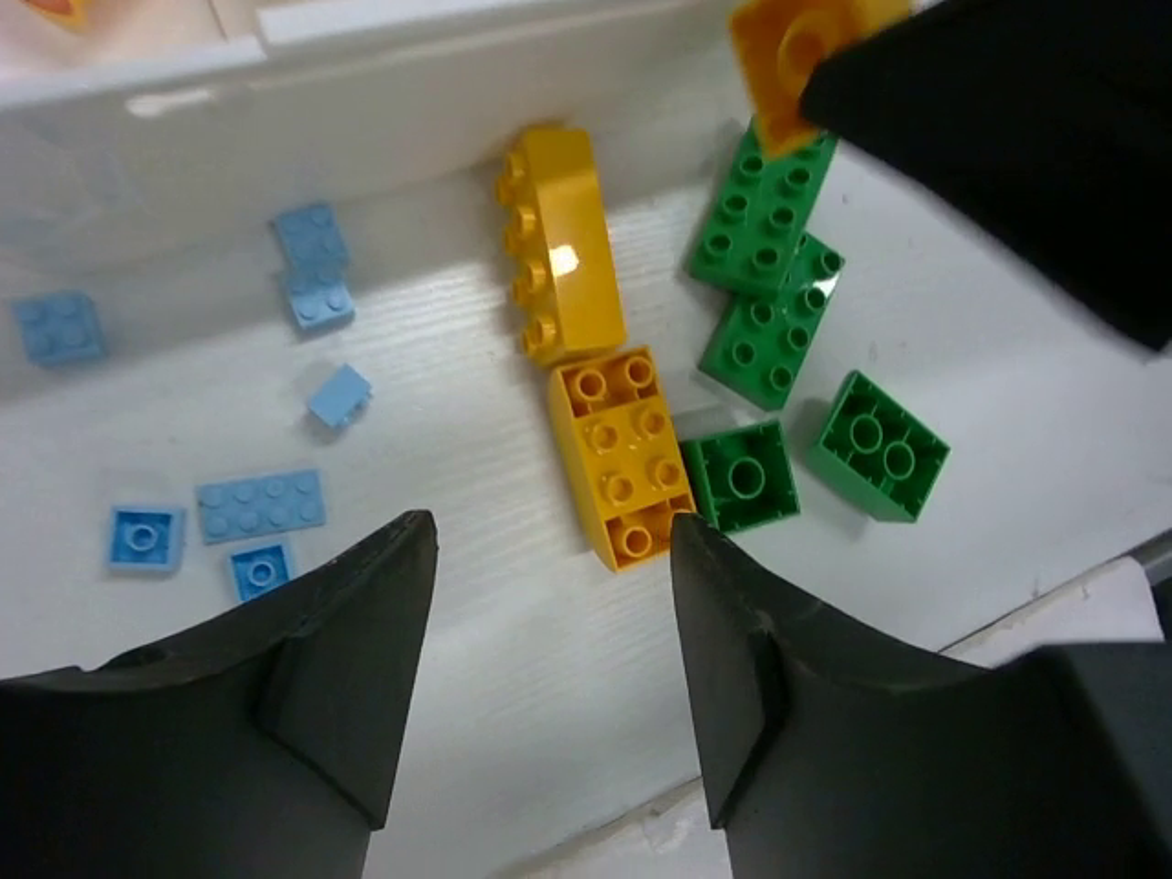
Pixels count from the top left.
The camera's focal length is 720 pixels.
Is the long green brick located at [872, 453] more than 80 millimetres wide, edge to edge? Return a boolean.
false
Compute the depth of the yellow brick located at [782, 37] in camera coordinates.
The yellow brick located at [782, 37] sits about 149 millimetres away.
